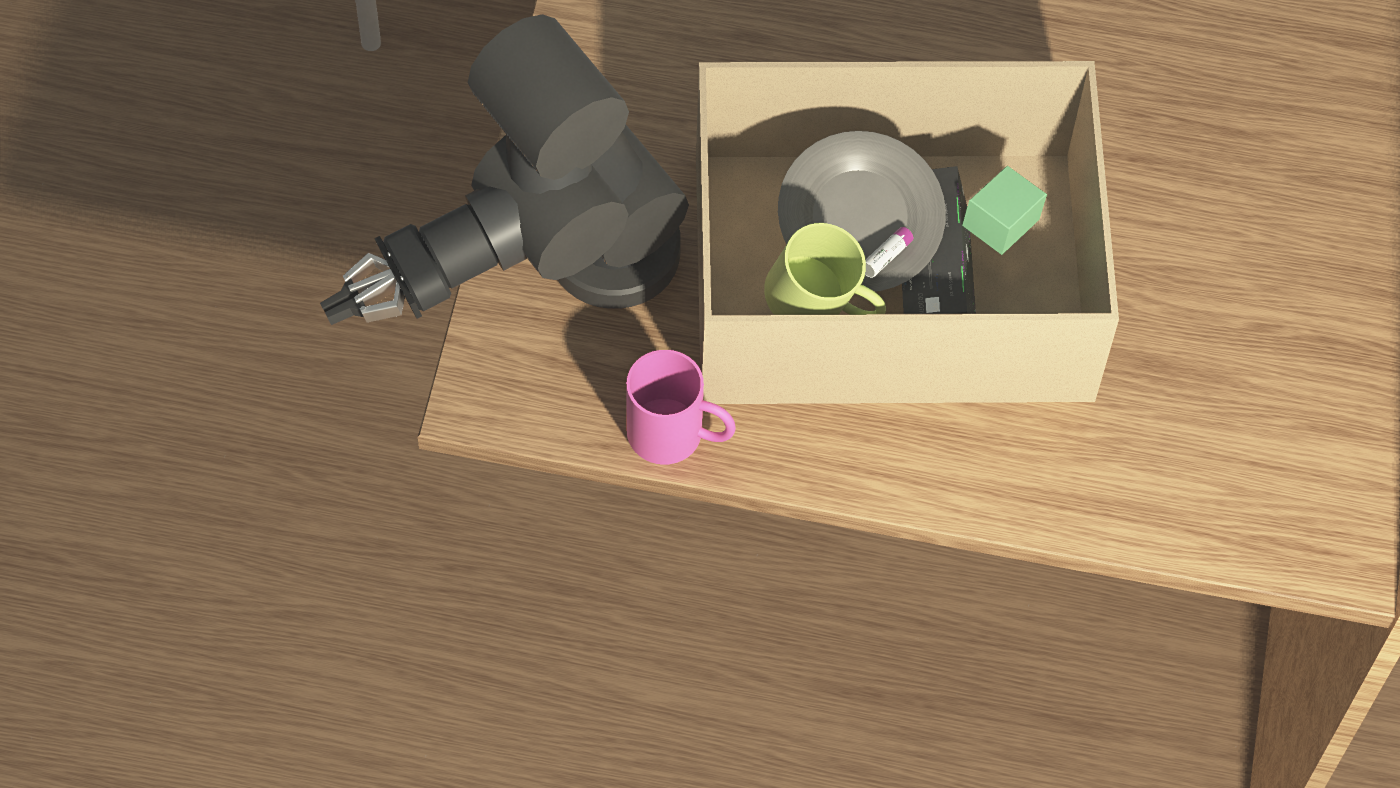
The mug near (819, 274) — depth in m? 3.00
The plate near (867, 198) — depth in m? 3.05
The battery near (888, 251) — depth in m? 3.00
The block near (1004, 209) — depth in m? 3.01
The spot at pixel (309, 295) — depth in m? 4.12
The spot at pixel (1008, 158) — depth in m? 3.20
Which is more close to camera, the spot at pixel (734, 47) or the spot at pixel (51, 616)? spot at pixel (734, 47)
